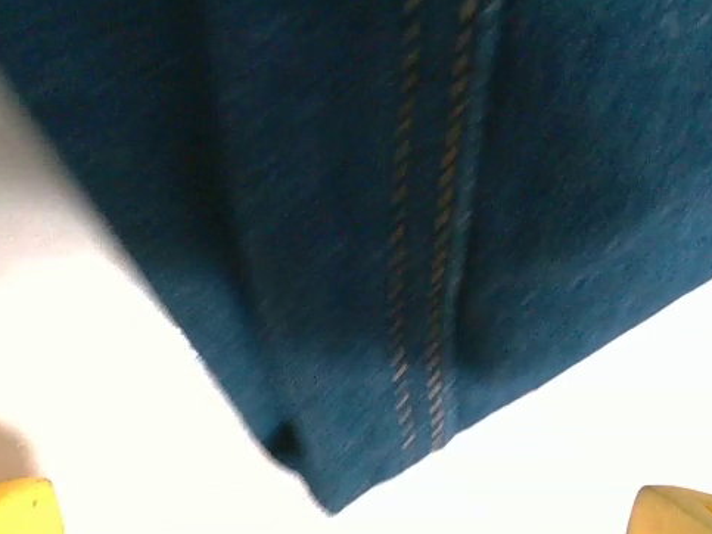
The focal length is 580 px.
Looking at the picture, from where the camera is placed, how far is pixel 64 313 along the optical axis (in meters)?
0.085

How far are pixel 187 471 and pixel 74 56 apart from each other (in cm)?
7.5

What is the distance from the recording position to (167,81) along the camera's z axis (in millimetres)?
74

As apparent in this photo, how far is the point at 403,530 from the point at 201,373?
87 millimetres

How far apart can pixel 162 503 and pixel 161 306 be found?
0.145 ft

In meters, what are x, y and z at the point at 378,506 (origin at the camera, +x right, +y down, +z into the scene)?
(0.006, 0.062, 0.146)

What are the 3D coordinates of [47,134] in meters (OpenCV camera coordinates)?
(-0.039, -0.017, 0.074)

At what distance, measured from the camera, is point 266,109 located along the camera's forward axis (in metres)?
0.078

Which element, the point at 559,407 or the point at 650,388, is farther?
the point at 650,388

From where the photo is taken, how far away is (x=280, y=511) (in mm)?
127

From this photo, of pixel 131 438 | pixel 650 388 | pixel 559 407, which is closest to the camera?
pixel 131 438

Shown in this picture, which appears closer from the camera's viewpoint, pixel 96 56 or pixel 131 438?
pixel 96 56

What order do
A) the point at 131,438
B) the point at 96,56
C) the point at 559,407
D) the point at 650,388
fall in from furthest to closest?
the point at 650,388
the point at 559,407
the point at 131,438
the point at 96,56

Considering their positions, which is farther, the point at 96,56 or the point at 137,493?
the point at 137,493

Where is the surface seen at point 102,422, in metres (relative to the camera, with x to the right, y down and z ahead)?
(-0.043, 0.026, 0.095)

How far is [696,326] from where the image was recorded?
0.688 feet

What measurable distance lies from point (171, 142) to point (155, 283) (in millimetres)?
22

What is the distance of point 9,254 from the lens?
0.078 meters

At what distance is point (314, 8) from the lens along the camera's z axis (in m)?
0.074

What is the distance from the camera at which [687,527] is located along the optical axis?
0.079 m

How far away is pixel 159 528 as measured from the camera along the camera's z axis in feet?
0.361

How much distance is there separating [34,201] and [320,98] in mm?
41
